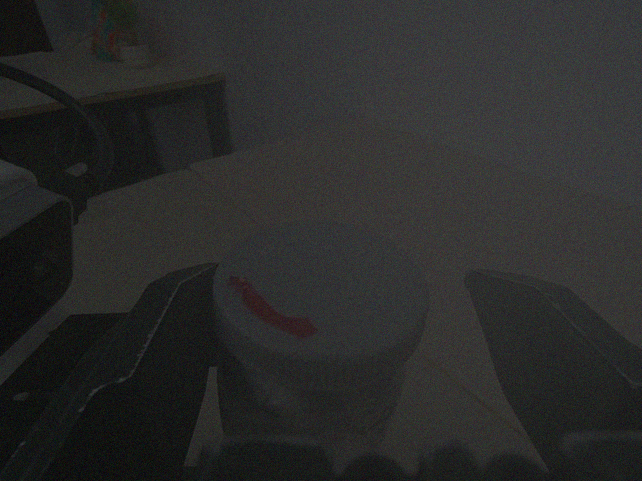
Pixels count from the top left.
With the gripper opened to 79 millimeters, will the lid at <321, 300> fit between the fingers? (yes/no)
yes
